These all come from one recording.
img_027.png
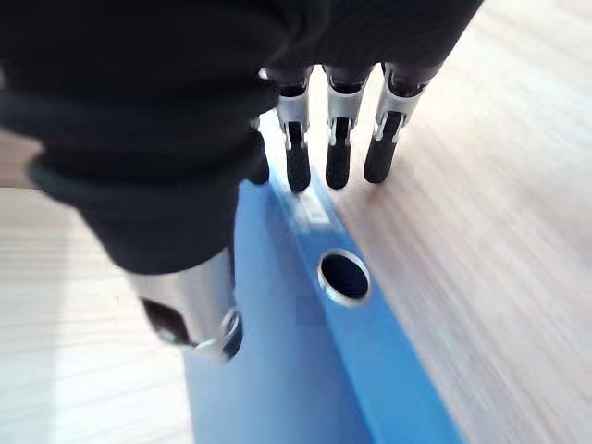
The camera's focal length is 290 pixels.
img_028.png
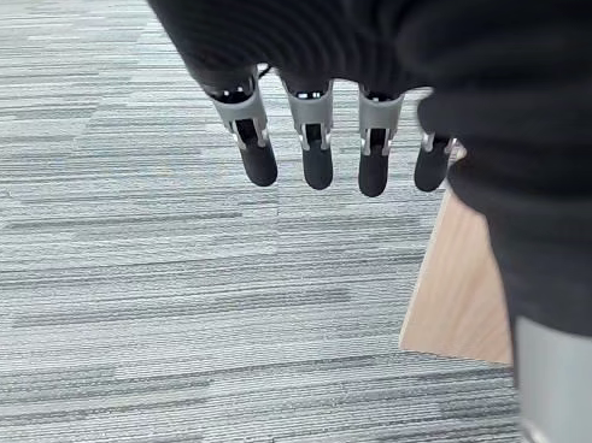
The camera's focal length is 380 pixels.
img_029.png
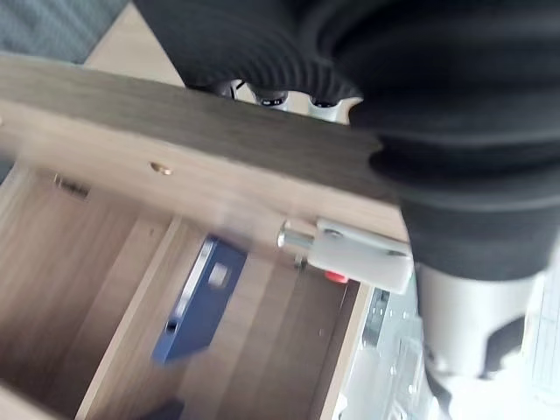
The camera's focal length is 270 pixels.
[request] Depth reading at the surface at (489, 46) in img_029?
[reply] roughly 40 mm
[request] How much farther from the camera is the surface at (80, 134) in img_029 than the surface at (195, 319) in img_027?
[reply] 40 mm
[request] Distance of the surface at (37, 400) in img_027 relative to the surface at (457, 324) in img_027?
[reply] roughly 306 mm
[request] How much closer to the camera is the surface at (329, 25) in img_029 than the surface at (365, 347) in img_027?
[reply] 42 mm
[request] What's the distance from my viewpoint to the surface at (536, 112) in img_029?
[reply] roughly 42 mm
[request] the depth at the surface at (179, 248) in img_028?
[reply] roughly 667 mm
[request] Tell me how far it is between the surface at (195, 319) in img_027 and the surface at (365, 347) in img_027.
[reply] roughly 55 mm
